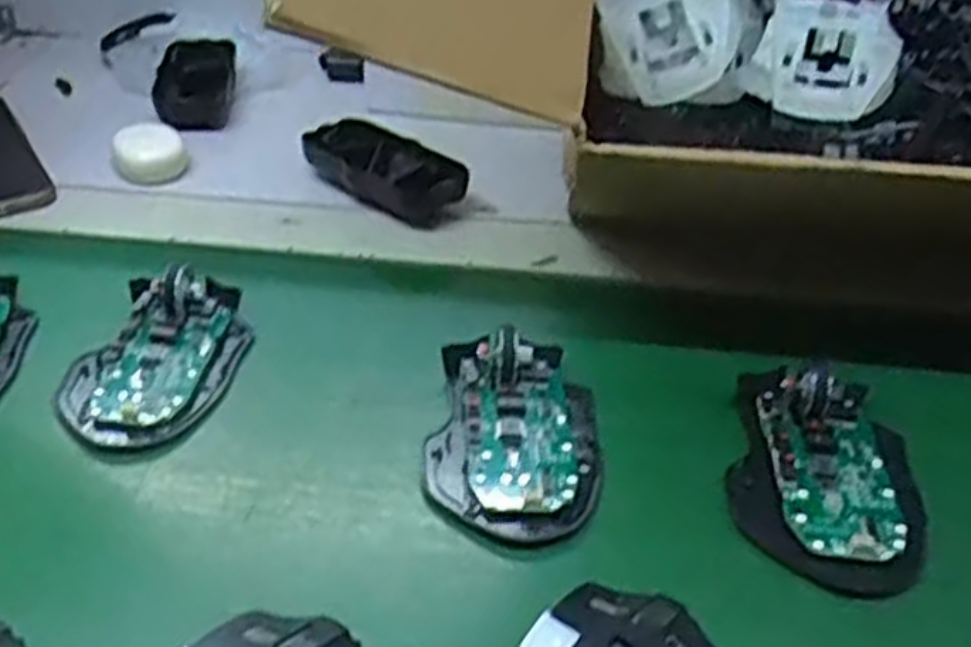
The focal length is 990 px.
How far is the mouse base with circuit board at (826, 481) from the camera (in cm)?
40.4
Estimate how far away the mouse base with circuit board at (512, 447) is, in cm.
42.3
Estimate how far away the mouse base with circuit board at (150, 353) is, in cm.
46.6
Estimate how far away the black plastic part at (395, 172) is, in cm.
61.1
